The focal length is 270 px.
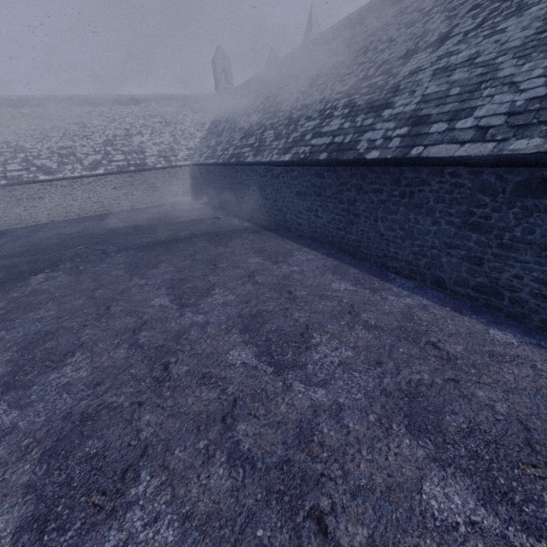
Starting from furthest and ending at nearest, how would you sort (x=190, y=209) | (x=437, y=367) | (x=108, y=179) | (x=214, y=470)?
(x=108, y=179) → (x=190, y=209) → (x=437, y=367) → (x=214, y=470)

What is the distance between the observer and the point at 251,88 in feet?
70.1

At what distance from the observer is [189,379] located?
4.52 m

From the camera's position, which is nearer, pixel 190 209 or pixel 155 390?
pixel 155 390

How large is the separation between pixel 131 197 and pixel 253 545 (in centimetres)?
2413

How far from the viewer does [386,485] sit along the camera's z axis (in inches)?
114

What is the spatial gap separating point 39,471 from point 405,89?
410 inches

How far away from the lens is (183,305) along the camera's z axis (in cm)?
684

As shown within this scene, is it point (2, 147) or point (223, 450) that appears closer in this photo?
point (223, 450)

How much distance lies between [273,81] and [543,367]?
19951 millimetres

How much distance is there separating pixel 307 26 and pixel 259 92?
92.7 ft

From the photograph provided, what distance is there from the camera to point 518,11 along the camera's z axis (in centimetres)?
584

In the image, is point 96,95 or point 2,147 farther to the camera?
point 96,95

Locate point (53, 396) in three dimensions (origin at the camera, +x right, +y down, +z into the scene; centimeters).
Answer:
(-360, 201, 447)

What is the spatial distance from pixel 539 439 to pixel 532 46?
6.72 m

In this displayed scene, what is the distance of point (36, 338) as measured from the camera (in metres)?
6.10

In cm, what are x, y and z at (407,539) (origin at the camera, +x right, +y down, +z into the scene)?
(122, 242, 249)

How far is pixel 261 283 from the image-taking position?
299 inches

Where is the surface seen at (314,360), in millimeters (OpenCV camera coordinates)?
(694, 1483, 4676)

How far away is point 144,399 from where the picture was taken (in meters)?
4.24

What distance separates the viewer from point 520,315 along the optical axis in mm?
5004

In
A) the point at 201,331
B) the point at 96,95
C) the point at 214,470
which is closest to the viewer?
the point at 214,470

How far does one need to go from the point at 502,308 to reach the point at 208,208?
1747cm
